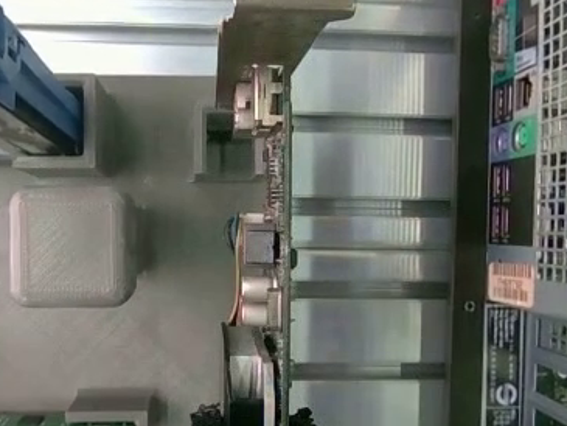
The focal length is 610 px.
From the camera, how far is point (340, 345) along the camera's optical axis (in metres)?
0.298

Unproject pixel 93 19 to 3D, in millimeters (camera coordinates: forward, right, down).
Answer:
(286, -90, -91)

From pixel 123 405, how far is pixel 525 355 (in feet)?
0.609

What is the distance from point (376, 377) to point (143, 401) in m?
0.113

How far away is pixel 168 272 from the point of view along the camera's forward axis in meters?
0.282

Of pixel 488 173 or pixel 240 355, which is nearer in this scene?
pixel 240 355

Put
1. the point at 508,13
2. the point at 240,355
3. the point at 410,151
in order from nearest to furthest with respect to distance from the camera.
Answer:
the point at 240,355, the point at 508,13, the point at 410,151

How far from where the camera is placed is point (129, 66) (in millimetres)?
287

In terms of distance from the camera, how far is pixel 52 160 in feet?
0.788

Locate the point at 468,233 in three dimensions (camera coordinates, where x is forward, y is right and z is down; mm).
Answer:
(289, 84, 10)

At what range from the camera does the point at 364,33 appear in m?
0.303

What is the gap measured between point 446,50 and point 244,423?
23.1 cm

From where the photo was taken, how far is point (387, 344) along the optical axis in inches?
11.83

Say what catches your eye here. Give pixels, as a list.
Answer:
- gpu (257,254)

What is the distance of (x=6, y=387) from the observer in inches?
10.58

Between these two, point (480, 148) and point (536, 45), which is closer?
point (536, 45)

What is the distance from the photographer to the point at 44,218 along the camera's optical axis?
0.139 meters

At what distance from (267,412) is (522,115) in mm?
186
